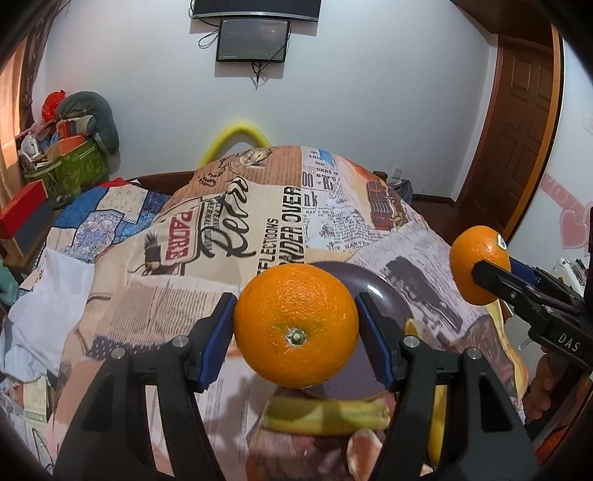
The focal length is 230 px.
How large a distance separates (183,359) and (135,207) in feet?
2.80

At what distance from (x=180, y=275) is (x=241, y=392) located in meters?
0.17

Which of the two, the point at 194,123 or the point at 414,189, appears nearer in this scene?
the point at 194,123

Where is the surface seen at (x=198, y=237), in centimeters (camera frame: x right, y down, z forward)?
(-16.4, -0.3, 35.4)

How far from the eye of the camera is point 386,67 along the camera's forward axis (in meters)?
1.15

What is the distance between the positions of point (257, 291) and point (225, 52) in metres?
1.37

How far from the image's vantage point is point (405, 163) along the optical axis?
5.565ft

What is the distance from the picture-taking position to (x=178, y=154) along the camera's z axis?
1285 millimetres

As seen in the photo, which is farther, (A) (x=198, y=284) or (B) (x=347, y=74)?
(B) (x=347, y=74)

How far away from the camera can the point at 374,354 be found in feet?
0.26

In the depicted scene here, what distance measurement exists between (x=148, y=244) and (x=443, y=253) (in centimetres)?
56.0

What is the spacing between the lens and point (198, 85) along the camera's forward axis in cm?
104.1

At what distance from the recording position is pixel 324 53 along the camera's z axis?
3.462 feet

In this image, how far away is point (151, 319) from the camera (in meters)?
0.23

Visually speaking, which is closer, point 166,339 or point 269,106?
point 166,339

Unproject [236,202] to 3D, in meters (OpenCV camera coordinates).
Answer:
(-0.130, -0.078, 0.473)

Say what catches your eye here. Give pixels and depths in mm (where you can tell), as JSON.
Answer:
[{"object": "wooden door", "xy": [519, 148]}, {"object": "patterned bedspread", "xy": [148, 296], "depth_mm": 250}, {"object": "dark purple plate", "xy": [382, 296], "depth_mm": 293}]

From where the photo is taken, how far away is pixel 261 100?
120.3 cm
